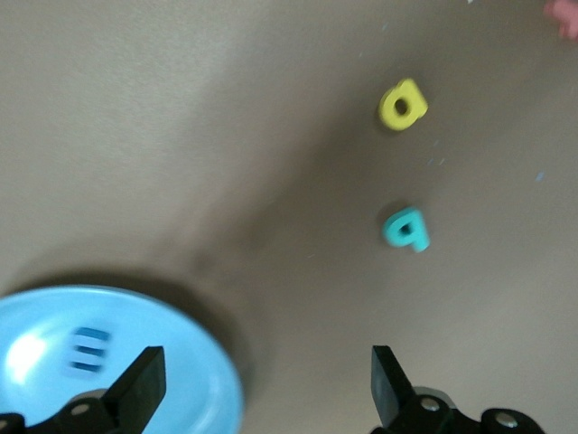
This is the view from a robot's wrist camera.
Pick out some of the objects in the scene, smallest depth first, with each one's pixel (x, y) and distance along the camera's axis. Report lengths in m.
1. yellow plastic letter: [404, 103], 0.215 m
2. blue plastic plate: [58, 344], 0.236 m
3. teal plastic letter: [407, 227], 0.245 m

